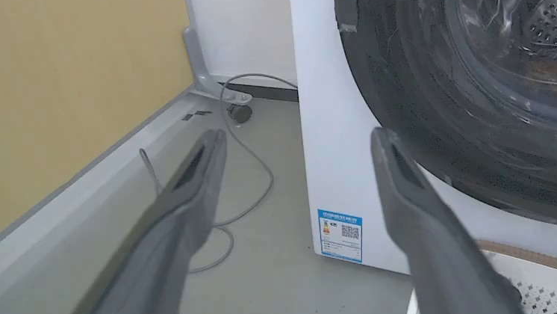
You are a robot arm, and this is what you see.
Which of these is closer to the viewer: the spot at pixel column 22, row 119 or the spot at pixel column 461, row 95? The spot at pixel column 461, row 95, I think.
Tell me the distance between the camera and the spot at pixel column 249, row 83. Roughly 1152mm from the viewpoint.
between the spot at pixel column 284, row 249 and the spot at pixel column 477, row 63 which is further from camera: That would be the spot at pixel column 284, row 249.
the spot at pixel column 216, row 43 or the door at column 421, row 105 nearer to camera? The nearer one is the door at column 421, row 105.
